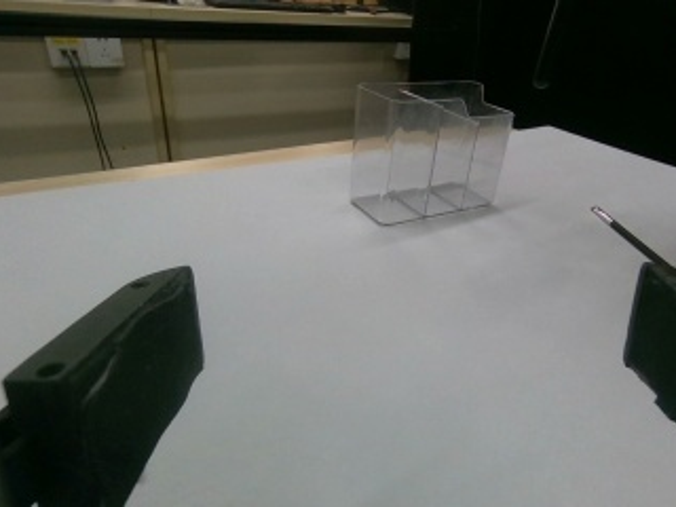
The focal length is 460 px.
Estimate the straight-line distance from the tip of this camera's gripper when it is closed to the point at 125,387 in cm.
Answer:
6.6

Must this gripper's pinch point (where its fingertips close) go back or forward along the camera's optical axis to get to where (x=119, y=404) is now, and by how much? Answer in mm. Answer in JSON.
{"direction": "back", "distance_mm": 46}

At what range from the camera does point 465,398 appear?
219 mm

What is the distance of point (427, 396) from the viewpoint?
0.220 meters

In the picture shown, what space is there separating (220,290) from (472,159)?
0.751 ft

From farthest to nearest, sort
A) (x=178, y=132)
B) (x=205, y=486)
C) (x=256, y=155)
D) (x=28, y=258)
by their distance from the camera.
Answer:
(x=178, y=132)
(x=256, y=155)
(x=28, y=258)
(x=205, y=486)

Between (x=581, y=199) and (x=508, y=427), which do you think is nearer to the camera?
(x=508, y=427)

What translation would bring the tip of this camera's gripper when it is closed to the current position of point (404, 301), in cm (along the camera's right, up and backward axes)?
(2.5, -2.2, -17.2)

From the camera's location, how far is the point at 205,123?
5.082 ft

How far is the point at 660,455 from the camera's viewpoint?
0.635 ft

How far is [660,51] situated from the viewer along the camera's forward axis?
0.857m

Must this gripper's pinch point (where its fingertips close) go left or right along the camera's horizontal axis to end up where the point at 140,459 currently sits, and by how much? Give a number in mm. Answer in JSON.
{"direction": "left", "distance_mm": 47}

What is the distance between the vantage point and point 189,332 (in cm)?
8.7

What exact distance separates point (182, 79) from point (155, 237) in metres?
1.274

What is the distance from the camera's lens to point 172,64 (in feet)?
4.621

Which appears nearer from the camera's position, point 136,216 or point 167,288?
point 167,288

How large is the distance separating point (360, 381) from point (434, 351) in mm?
47

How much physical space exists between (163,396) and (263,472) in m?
0.122

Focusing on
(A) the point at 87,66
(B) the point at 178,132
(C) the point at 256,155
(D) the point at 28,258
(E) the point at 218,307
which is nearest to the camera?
(E) the point at 218,307

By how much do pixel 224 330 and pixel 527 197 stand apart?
325mm

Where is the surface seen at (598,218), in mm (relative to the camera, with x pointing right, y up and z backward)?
(242, 32, -408)

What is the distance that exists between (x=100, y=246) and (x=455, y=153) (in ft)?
0.893

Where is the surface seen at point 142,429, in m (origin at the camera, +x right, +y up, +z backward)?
(-0.030, -0.027, -0.072)

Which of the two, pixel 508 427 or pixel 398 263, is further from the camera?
pixel 398 263

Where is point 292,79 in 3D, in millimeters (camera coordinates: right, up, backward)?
(-157, 613, -1623)

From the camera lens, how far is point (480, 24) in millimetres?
1274

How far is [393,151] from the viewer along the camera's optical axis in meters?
0.339
